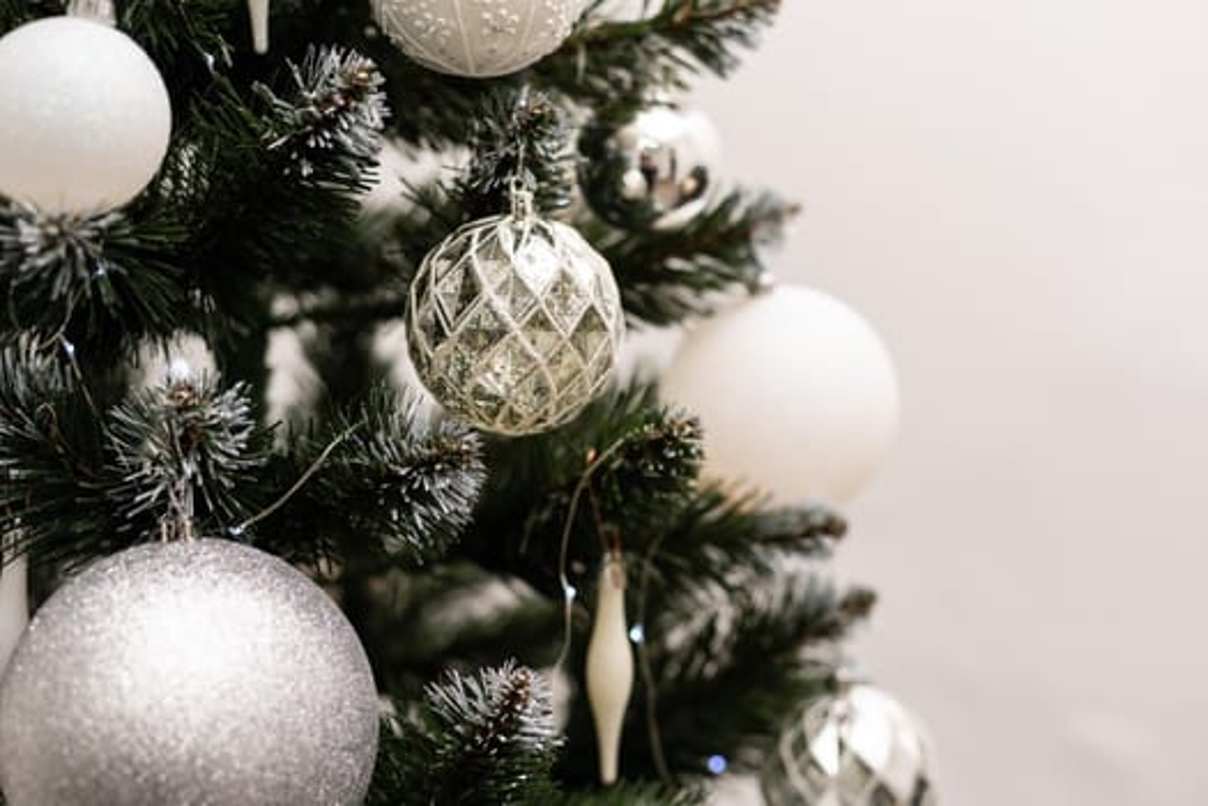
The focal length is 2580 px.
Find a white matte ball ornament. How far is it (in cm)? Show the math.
Position in the image: (788, 394)
Endpoints: (689, 335), (884, 454)
Apparent size = sqrt((884 - 689)^2 + (454 - 335)^2) = 228 px
Physical size ≈ 8.4 cm
Distance from the camera = focal length * physical size / apparent size = 2580 * 8.4 / 228 = 95.1 cm
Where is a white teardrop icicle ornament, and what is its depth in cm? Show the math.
Position in the image: (610, 666)
Endpoints: (608, 781), (615, 553)
Apparent size = sqrt((615 - 608)^2 + (781 - 553)^2) = 228 px
Physical size ≈ 7.8 cm
Distance from the camera = focal length * physical size / apparent size = 2580 * 7.8 / 228 = 88.3 cm
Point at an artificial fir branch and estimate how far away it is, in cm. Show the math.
Position in the image: (728, 671)
Endpoints: (571, 779), (866, 590)
Apparent size = sqrt((866 - 571)^2 + (779 - 590)^2) = 350 px
Physical size ≈ 13.5 cm
Distance from the camera = focal length * physical size / apparent size = 2580 * 13.5 / 350 = 99.5 cm
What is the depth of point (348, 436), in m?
0.775
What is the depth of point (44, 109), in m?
0.722
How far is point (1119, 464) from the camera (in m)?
1.224
